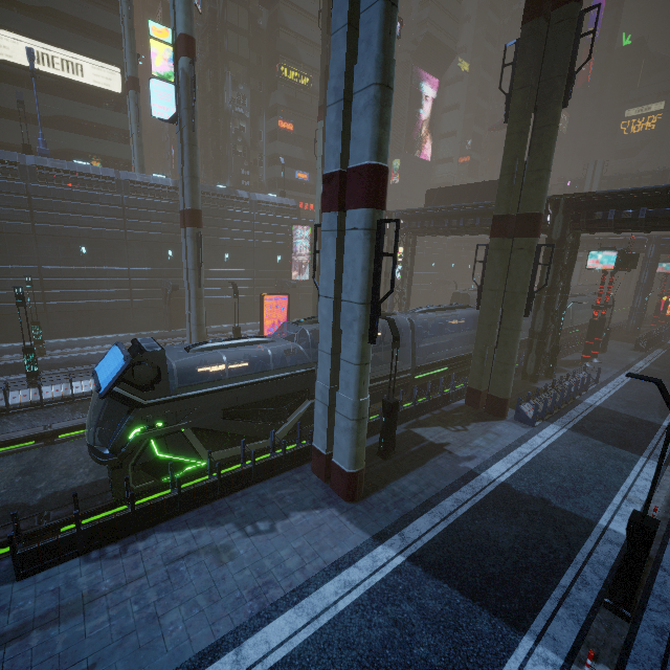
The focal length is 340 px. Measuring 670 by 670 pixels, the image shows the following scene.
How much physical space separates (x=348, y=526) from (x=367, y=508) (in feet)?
3.34

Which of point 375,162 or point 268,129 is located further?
point 268,129

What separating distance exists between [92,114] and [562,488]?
4937 centimetres

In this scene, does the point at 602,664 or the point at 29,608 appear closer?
the point at 602,664

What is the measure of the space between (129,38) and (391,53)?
1313 inches

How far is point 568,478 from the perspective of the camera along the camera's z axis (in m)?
12.9

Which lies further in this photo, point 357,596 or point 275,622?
point 357,596

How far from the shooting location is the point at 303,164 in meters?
49.0

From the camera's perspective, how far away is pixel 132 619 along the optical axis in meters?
7.25

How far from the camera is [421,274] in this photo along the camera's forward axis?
183 feet

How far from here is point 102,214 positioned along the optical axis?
2775cm

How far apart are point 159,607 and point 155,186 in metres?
32.4

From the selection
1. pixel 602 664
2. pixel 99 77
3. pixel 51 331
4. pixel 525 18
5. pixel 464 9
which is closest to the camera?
pixel 602 664

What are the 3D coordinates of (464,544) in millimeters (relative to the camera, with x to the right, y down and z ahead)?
(3706, 6016, 9602)

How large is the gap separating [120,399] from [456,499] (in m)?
11.2

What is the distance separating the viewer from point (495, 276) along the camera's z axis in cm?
1678

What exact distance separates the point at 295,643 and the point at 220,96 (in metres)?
54.4

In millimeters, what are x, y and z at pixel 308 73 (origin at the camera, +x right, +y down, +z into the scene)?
(-3715, -36353, 46625)

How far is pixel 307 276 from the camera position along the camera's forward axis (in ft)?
137

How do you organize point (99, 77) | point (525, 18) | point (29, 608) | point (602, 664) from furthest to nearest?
point (99, 77) > point (525, 18) > point (29, 608) > point (602, 664)

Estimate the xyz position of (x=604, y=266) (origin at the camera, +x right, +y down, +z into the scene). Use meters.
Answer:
(20.87, -5.31, 25.94)

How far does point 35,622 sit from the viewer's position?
279 inches

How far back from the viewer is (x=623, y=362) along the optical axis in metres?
29.5
